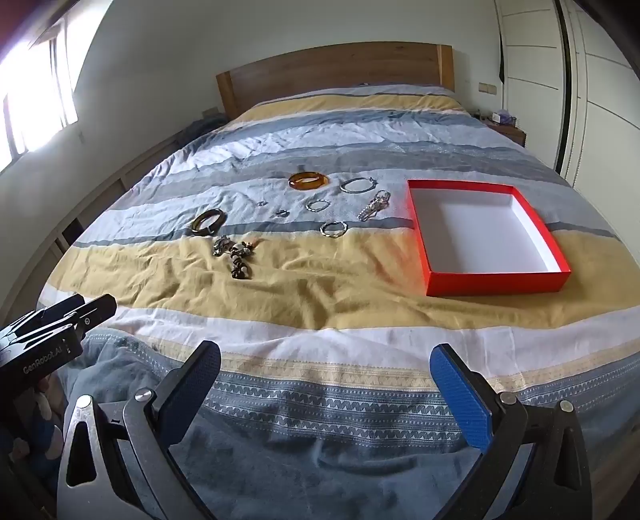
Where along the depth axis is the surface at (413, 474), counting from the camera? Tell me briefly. Close to 0.134 meters.
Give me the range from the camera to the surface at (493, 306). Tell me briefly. Estimated at 0.221 meters.
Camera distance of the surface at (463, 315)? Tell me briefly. 0.224 meters or so.
